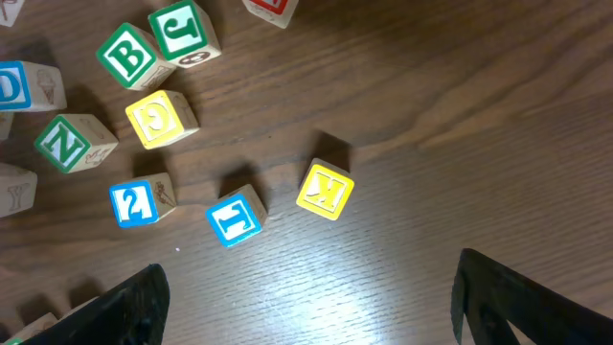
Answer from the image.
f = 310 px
Going sideways from the right border of the picture to the cube at (327,188), would the path cross the yellow block at (158,115)'s horizontal position?
No
A curtain drawn sideways across the camera's view hides the blue block at (132,200) sooner than the cube at (327,188). Was it drawn from the left or right?
Left
If a crop mistakenly cut the yellow block at (158,115) out of the photo, which half was removed, right or left?
Left
